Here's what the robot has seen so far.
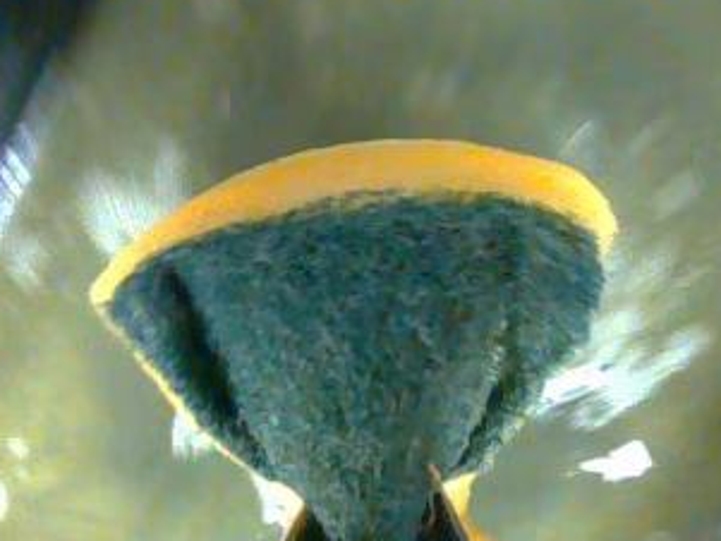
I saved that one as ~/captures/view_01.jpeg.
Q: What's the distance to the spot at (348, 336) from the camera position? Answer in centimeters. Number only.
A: 9.0
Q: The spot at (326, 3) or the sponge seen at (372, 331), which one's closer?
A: sponge seen at (372, 331)
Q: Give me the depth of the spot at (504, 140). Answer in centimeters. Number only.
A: 16.6
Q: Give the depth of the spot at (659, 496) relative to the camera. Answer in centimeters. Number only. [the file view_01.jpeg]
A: 18.6
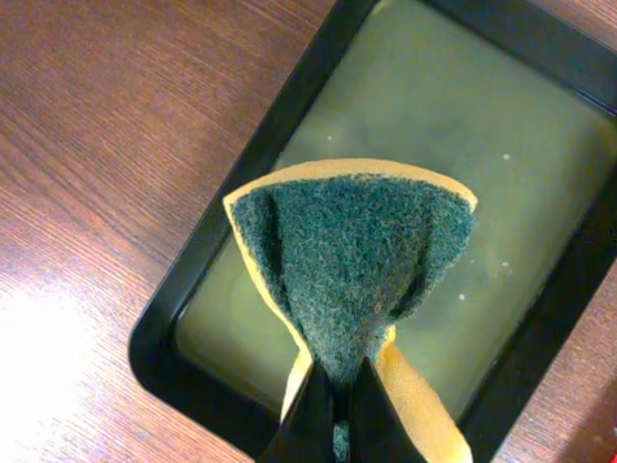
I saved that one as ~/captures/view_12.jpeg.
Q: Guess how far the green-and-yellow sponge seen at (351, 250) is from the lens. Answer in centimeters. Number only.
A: 9.1
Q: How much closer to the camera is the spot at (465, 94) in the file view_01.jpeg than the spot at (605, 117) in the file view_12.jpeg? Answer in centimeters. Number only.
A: 6.9
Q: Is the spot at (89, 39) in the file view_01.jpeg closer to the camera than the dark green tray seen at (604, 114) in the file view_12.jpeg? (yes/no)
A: yes
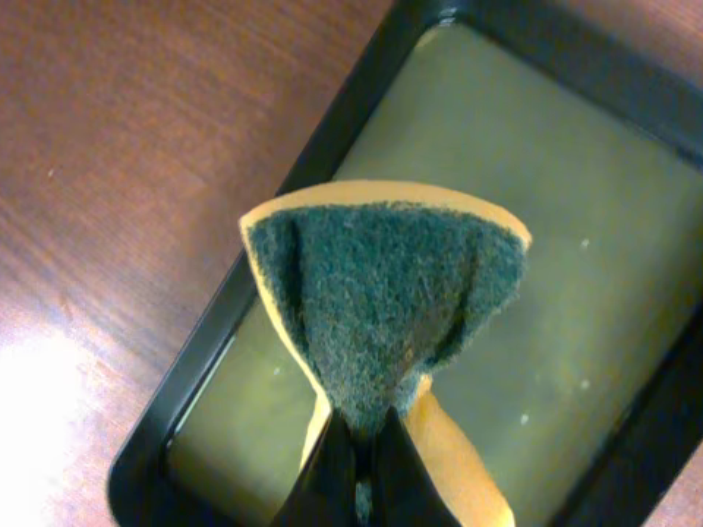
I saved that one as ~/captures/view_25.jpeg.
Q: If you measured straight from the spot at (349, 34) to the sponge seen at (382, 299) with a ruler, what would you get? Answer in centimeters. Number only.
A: 18.0
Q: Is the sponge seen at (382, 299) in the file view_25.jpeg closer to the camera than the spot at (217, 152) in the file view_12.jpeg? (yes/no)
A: yes
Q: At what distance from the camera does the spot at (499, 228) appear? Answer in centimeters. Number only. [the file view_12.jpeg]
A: 23.8
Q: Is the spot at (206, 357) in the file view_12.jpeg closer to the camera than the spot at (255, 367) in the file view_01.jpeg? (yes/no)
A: no
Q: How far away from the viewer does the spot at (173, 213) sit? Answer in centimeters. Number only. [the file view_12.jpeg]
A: 26.3
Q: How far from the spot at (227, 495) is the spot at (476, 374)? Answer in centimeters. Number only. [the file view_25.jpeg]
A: 13.4
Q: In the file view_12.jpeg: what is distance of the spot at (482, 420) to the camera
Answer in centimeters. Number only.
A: 22.0
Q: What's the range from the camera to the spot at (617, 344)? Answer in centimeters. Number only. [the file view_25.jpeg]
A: 21.2
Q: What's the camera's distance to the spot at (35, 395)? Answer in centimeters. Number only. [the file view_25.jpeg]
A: 24.5
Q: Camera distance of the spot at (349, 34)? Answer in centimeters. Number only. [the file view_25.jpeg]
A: 22.5
